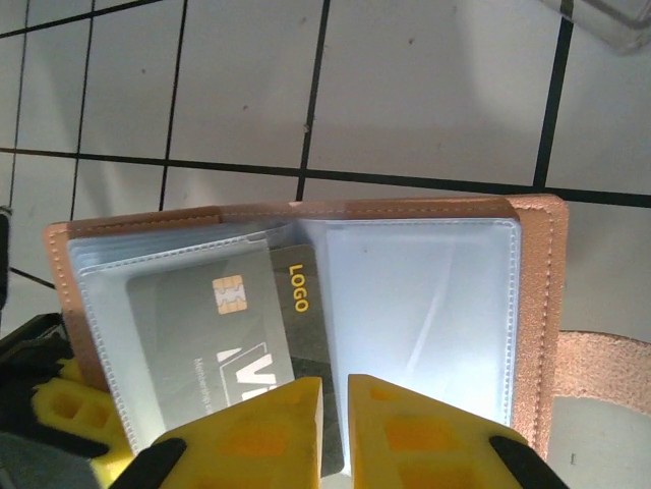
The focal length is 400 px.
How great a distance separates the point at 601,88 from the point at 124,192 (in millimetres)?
257

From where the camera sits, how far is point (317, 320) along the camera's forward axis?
0.408 feet

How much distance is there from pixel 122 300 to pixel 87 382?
0.187 feet

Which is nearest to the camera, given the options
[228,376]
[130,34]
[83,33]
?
[228,376]

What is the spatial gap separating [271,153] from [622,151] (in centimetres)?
14.2

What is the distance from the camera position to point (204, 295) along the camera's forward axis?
113 mm

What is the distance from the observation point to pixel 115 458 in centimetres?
11.9

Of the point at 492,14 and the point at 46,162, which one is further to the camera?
the point at 46,162

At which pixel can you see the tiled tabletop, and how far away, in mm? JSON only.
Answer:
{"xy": [427, 92], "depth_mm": 159}

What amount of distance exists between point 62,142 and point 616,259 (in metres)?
0.350

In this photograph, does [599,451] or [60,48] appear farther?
[60,48]

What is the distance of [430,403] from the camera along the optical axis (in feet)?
0.241

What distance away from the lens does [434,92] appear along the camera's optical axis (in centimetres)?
15.8

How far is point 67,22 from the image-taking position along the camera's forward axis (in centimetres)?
30.0

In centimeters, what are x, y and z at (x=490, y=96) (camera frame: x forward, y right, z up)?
(14.7, 6.1, 5.6)

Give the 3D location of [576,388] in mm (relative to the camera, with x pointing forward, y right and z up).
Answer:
(132, 83, -46)

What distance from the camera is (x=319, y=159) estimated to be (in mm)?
184

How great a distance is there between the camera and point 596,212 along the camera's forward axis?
5.12 inches

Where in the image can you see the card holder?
(535, 306)
